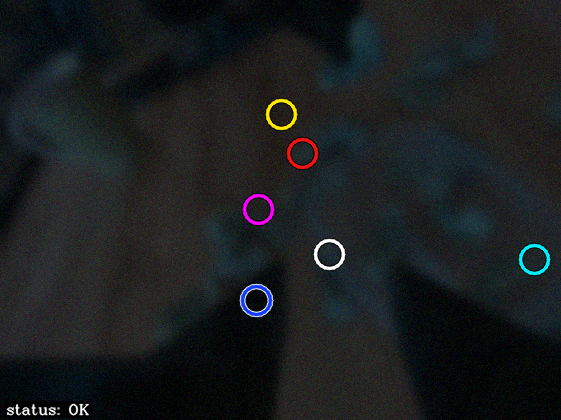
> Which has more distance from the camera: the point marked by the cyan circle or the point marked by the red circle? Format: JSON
{"answer": "point marked by the red circle"}
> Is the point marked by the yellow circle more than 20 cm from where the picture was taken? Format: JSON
{"answer": true}
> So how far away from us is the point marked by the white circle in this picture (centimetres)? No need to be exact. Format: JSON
{"answer_cm": 26}
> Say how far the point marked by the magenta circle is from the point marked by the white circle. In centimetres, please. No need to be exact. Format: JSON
{"answer_cm": 9}
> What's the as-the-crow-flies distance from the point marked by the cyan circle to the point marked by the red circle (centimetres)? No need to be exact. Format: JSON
{"answer_cm": 20}
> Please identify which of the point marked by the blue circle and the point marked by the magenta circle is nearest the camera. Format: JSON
{"answer": "point marked by the blue circle"}
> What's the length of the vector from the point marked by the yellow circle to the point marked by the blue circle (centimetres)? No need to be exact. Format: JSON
{"answer_cm": 33}
